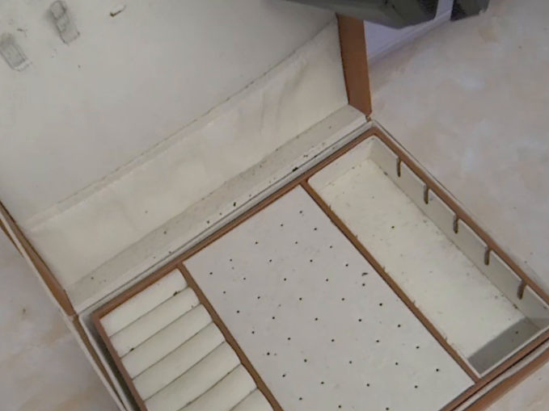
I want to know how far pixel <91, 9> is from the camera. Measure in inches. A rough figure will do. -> Maybe 10in.
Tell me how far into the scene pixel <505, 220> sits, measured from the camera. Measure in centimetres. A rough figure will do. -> About 40cm from the camera.
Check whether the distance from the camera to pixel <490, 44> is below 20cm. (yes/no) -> No
